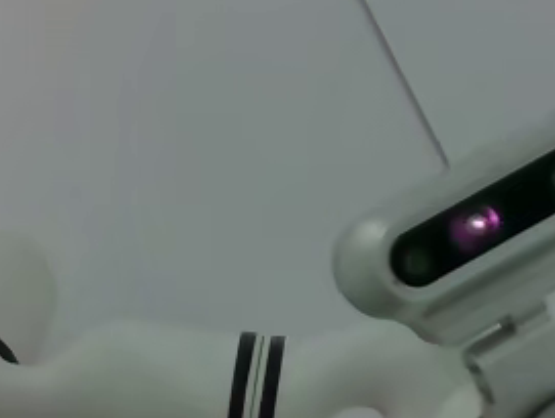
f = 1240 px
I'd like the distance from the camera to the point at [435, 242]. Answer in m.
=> 0.330
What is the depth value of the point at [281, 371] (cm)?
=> 47.5
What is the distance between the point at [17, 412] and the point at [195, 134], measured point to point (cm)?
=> 32.2
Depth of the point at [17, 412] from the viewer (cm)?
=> 45.5
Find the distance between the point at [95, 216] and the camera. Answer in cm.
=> 75.4
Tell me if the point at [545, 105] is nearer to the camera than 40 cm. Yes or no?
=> no
